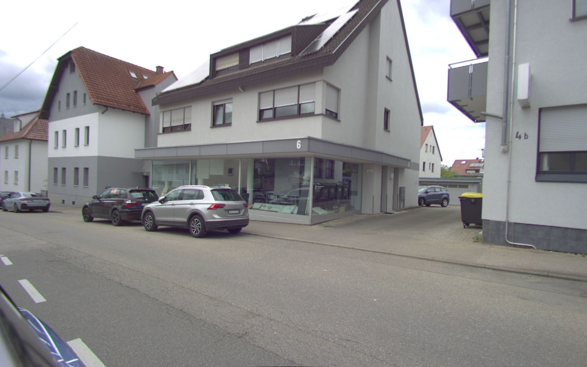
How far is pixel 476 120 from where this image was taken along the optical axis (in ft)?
45.6

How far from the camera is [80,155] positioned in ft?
82.2

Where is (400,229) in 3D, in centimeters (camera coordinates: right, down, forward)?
(413, 170, 1137)

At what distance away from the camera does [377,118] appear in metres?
15.8

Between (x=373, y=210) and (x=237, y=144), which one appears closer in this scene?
(x=237, y=144)

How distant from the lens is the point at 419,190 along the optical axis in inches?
892

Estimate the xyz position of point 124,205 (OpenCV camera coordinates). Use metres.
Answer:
(-6.77, 0.92, 12.58)

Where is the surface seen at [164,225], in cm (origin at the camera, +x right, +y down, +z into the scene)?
(-437, 145, 1069)

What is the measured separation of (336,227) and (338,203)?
17.7ft

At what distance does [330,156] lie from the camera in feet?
43.1

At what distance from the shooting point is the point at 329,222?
13.3 metres

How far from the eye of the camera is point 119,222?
500 inches

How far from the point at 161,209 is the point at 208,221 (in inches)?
90.4

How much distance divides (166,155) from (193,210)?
8.62 metres

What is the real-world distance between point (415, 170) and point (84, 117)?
26.3 metres

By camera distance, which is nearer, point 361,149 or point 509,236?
point 509,236

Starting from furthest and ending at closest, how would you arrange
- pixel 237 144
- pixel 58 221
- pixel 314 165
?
pixel 58 221, pixel 237 144, pixel 314 165

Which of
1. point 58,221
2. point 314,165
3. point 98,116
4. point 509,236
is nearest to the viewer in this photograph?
point 509,236

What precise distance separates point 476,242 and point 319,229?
194 inches

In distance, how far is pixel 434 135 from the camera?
47.3 meters

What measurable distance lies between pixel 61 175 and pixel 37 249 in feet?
79.2

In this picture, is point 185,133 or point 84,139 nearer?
point 185,133

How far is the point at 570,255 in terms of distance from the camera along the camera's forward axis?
22.9 feet
